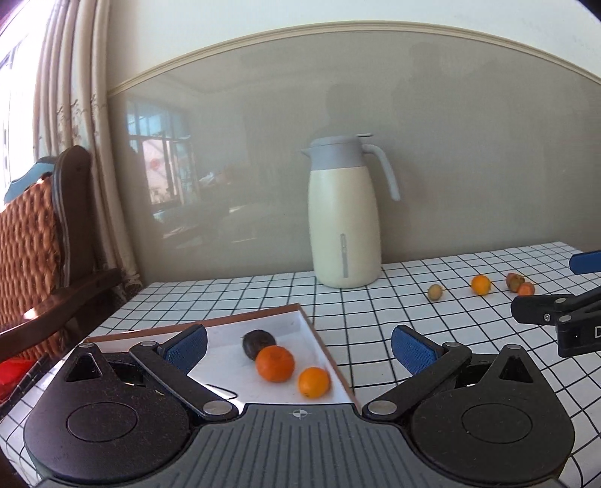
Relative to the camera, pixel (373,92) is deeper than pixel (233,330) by 150 mm.
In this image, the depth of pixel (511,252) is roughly 540 mm.
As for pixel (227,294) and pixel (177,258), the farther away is pixel (177,258).
